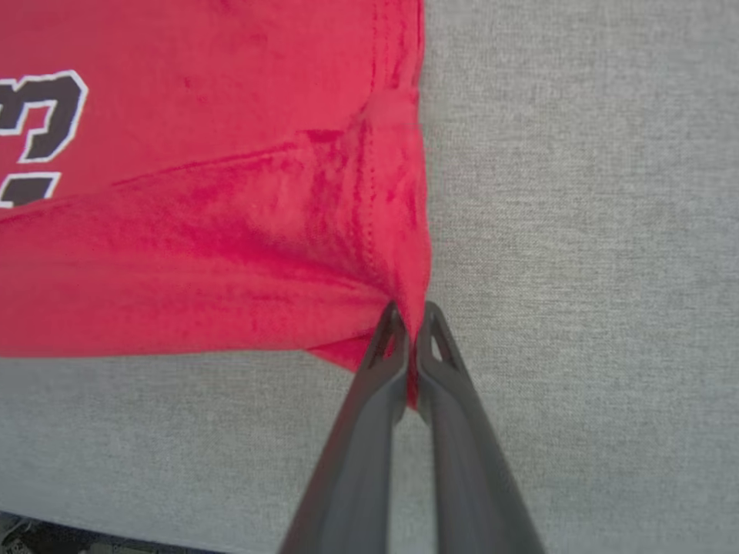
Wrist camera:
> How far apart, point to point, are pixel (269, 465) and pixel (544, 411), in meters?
0.114 meters or so.
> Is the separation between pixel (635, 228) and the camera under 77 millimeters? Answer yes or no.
No.
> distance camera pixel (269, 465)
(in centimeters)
16.1 centimeters, roughly.
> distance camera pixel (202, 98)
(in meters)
Somewhere near 0.156 meters.
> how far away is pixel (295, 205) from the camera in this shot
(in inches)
About 5.7 inches.
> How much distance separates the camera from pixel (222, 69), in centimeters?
15.6 centimeters from the camera.
